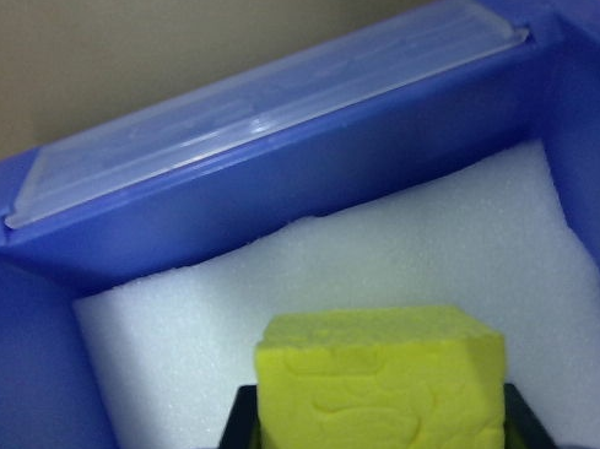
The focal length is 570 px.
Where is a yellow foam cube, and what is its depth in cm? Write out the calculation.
Location: (383, 405)
Edge pixels: (259, 405), (504, 403)
Span in the image = sqrt((504 - 259)^2 + (405 - 403)^2) = 245 px
Real span ≈ 5.5 cm
Distance from the camera = focal length * real span / span in the image = 570 * 5.5 / 245 = 12.8 cm
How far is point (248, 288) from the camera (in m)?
0.19
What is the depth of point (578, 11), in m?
0.15
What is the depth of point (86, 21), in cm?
23.2
